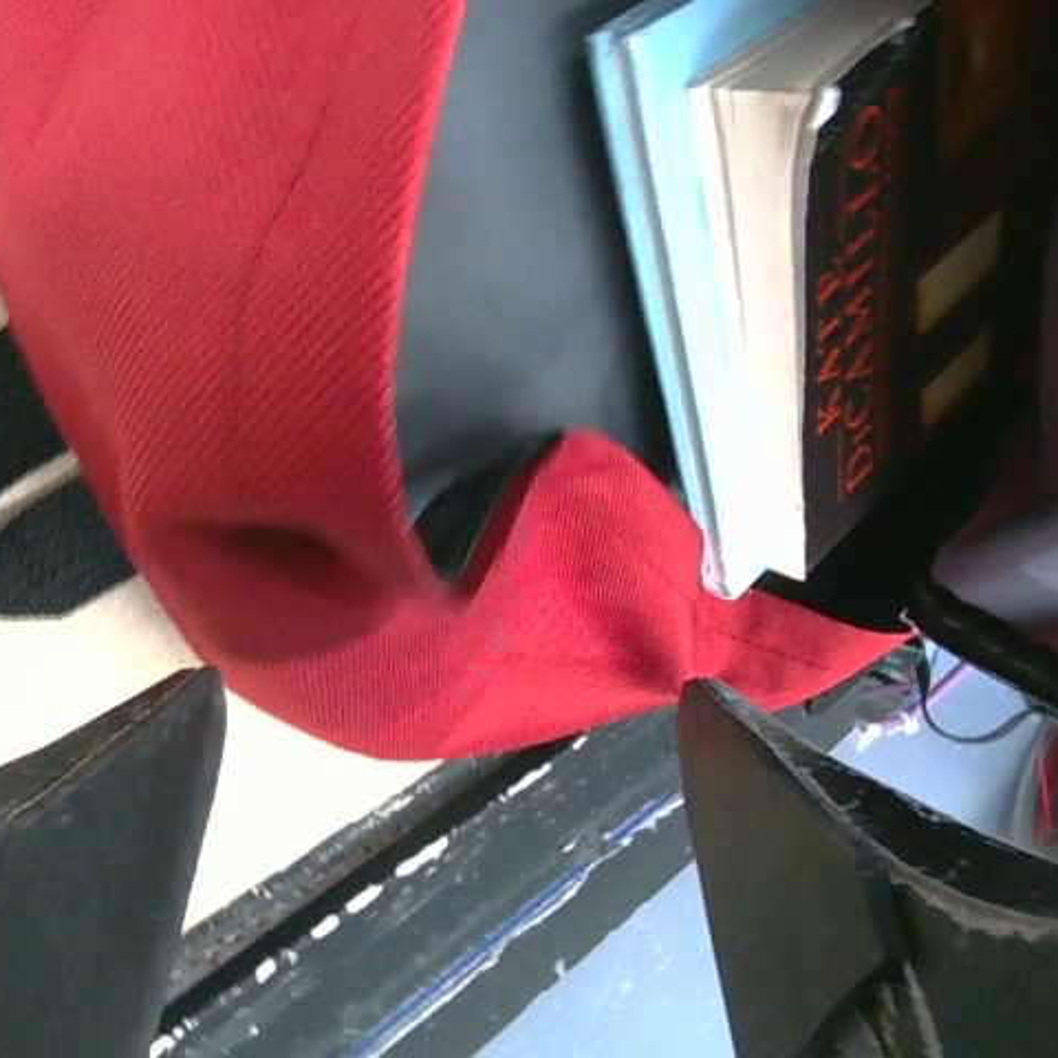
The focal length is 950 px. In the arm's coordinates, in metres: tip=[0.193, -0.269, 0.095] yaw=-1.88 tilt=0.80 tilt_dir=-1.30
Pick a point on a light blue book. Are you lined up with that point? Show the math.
Light blue book: at (638, 54)
Spot straight below the gripper: (355, 623)
Error right in the image ≈ 0.073 m
Error up in the image ≈ 0.091 m
Image right, in the arm's axes = (cos(yaw), sin(yaw)) = (cos(-1.88), sin(-1.88)) = (-0.304, -0.953)
Image up, in the arm's axes = (-sin(yaw), cos(yaw)) = (0.953, -0.304)
Move = error right × image right + error up × image up = 0.073 × (-0.304, -0.953) + 0.091 × (0.953, -0.304) = (0.065, -0.097) m
New position = tip + move = (0.193, -0.269) + (0.065, -0.097) = (0.258, -0.366) m
Distance to move = √(0.065² + (-0.097)²) = 0.117 m
Lined up (within 0.02 m)? 0.117 ≥ 0.02, so no
